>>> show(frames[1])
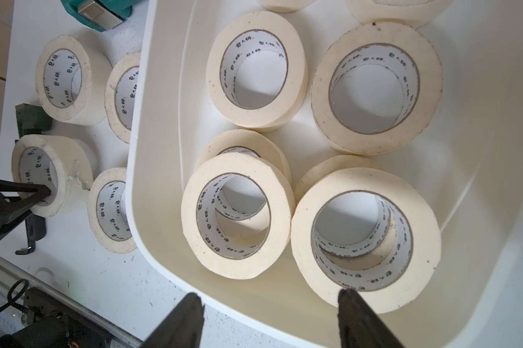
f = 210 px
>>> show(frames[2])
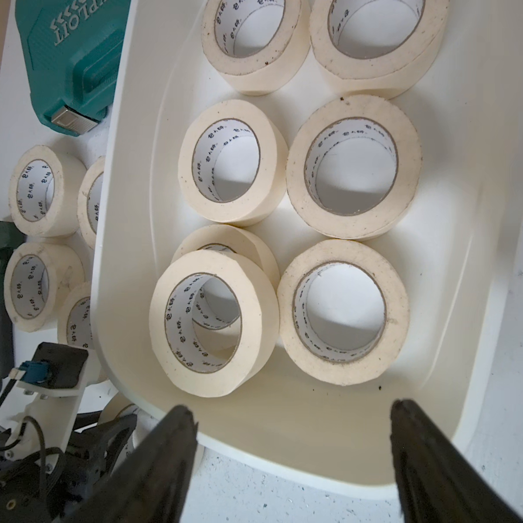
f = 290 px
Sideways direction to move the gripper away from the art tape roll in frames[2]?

left

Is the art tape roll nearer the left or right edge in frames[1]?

left

